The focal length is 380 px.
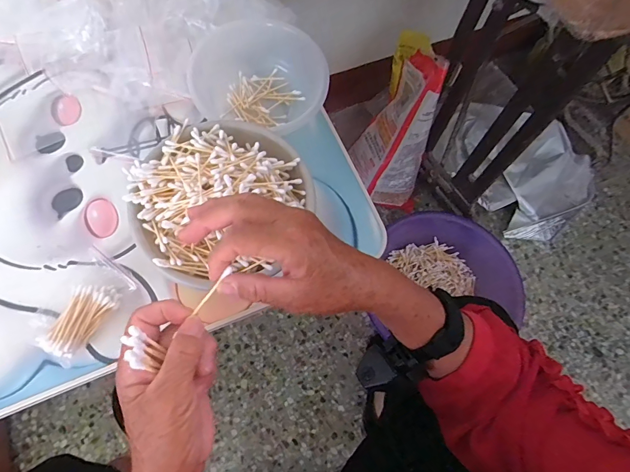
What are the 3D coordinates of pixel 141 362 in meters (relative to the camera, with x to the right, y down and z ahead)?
(-0.113, 0.082, 0.249)

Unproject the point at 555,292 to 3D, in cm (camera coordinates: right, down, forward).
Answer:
(64.8, 15.2, 103.0)

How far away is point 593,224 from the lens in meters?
1.138

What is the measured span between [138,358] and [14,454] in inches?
33.92

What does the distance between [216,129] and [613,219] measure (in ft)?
4.050

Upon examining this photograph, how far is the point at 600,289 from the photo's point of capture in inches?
41.10

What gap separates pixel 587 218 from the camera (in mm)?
1142

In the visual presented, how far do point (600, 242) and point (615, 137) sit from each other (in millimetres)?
348

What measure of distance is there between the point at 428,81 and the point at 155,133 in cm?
52.3

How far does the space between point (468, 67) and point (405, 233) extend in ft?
1.452

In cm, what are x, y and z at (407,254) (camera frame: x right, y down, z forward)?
(24.4, 4.8, 100.7)

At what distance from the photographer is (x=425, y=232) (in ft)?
3.296

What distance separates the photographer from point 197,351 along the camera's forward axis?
0.263 metres

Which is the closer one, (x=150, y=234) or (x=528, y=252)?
(x=150, y=234)

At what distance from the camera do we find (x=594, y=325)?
1000 millimetres

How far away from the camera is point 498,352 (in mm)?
332

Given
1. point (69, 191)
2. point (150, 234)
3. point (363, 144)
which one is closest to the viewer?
point (150, 234)

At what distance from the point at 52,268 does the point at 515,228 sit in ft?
3.516

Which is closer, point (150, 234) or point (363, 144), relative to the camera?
point (150, 234)

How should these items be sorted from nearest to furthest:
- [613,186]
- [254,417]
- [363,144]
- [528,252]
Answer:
[254,417] < [363,144] < [528,252] < [613,186]

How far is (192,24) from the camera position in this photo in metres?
0.529

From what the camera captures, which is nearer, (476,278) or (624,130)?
(476,278)

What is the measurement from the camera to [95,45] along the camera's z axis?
506 mm
